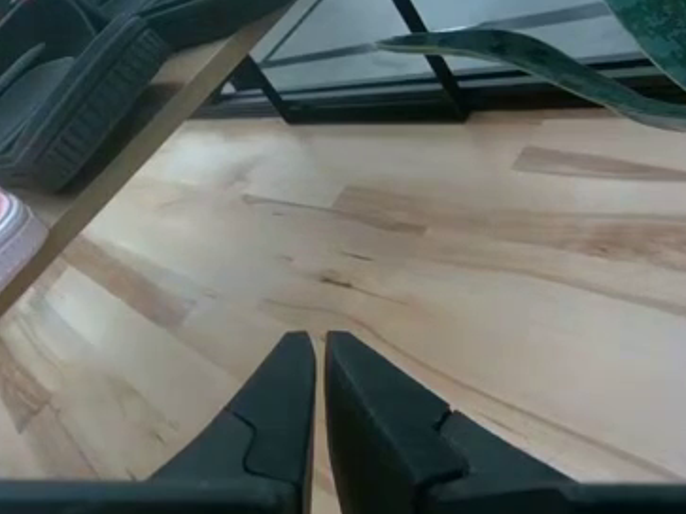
Prompt: I want the one farther from the camera, the spot at pixel [392, 284] or the spot at pixel [14, 376]. Return JSON.
Response: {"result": "spot at pixel [14, 376]"}

Prompt: Kindly provide the distance between the spot at pixel [14, 376] and the spot at pixel [29, 256]. Report lengths in centimetres. No need to be exact. Return JSON.
Response: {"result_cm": 34}

Prompt: How far does the camera sit from the spot at pixel [237, 42]? Report lengths in centimetres. No need to be exact. Return JSON.
Response: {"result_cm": 29}

Prompt: Work out whether the spot at pixel [613, 63] or the spot at pixel [274, 263] is the more distant one. Return JSON.
Response: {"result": "spot at pixel [274, 263]"}

Prompt: Which is farther away in this picture, the spot at pixel [29, 256] or the spot at pixel [579, 188]? Return JSON.
Response: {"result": "spot at pixel [579, 188]"}

Prompt: How far apart, point to point, are the spot at pixel [392, 284] and the spot at pixel [579, 188]? Report lengths in centimetres. No need to be exact. Return JSON.
Response: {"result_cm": 11}

